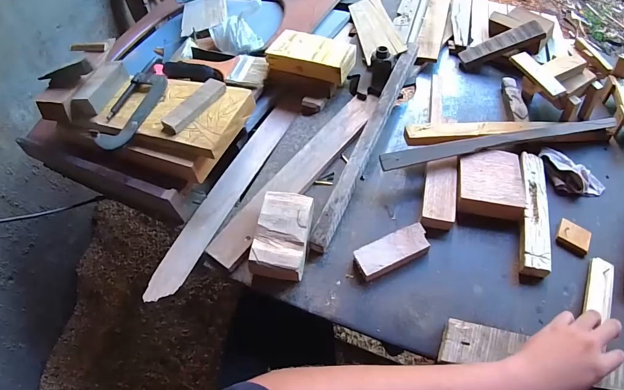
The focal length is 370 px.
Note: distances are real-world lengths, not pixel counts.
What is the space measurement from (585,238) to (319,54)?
481 millimetres

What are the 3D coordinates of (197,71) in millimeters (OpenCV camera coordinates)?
(-191, -209, 581)

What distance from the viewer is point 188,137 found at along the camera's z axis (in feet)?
1.497

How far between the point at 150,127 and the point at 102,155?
11.6 cm

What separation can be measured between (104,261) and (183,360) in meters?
0.422

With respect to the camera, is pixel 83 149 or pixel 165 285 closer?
pixel 165 285

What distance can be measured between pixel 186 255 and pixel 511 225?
0.426 meters

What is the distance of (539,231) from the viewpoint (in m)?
0.408

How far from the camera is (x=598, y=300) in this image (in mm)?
348

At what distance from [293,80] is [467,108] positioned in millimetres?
290

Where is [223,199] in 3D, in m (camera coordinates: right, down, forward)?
(-0.124, 0.006, 0.514)

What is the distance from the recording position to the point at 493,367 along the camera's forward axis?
0.265m

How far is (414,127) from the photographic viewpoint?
0.480m

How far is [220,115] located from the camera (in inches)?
18.54

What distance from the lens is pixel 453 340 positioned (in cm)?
35.1

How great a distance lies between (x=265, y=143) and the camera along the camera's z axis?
0.566 meters

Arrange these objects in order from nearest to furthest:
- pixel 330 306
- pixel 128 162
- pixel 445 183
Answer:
pixel 330 306, pixel 445 183, pixel 128 162

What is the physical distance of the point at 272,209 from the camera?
0.430m

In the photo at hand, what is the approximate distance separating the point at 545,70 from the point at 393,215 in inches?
12.83

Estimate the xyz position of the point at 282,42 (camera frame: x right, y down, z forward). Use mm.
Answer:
(-49, -257, 588)

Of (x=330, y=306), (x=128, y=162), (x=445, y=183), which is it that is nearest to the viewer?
(x=330, y=306)

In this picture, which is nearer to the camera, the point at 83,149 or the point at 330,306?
the point at 330,306
